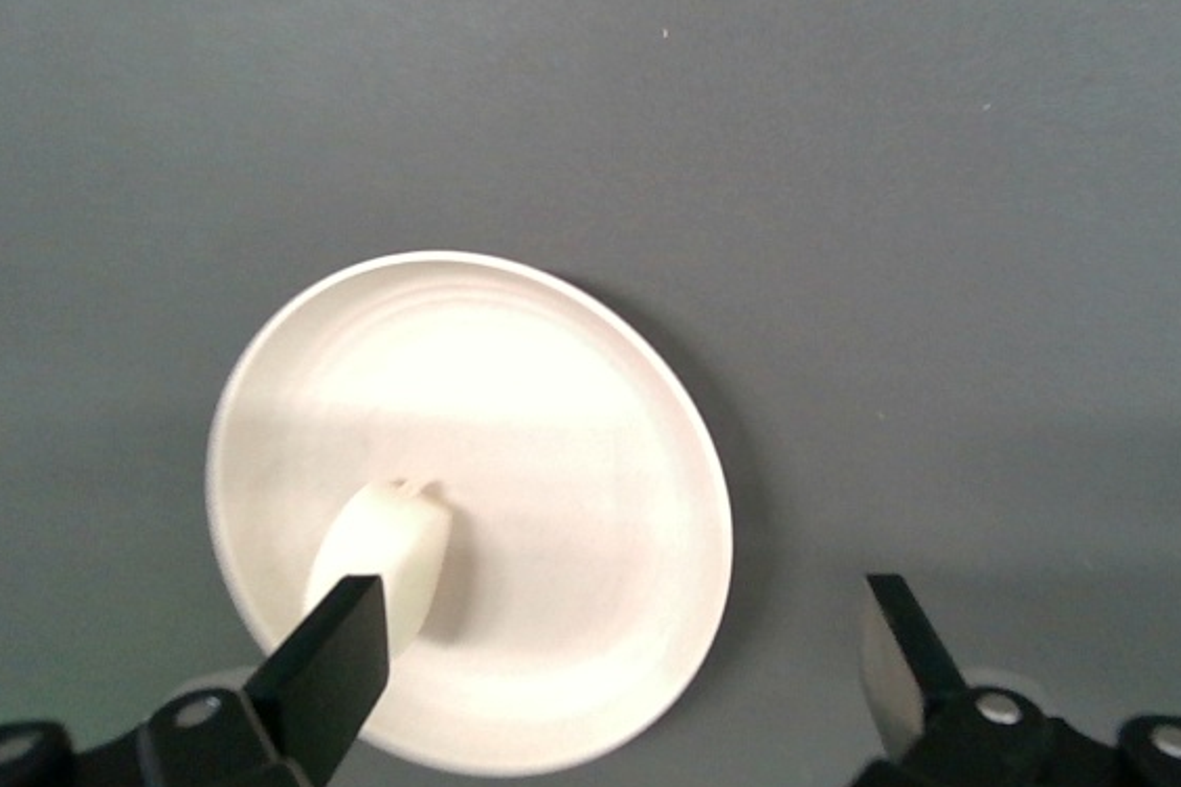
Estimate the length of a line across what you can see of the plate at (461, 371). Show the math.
Real size ≈ 19.6 cm
Opposite edges: (266, 325), (678, 693)
Size in pixels = √((678 - 266)² + (693 - 325)²) = 552 px
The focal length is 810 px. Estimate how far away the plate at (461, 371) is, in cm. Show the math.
Depth = focal length · real size / size in pixels = 810 · 19.6 / 552 = 28.8 cm
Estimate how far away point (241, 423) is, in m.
0.30
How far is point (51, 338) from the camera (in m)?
0.33
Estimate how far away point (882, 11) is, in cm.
26.1
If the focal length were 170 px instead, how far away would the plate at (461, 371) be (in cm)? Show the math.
Depth = focal length · real size / size in pixels = 170 · 19.6 / 552 = 6.0 cm
